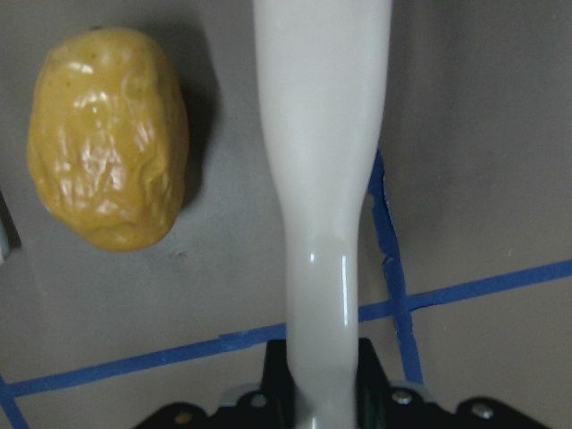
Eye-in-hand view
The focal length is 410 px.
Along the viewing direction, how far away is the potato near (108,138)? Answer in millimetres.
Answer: 154
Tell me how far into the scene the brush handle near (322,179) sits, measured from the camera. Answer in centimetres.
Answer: 12.5
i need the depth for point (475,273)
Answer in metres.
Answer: 0.223
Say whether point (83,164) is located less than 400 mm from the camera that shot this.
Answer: Yes.
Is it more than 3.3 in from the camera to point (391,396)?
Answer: Yes.
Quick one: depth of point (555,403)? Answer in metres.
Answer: 0.247
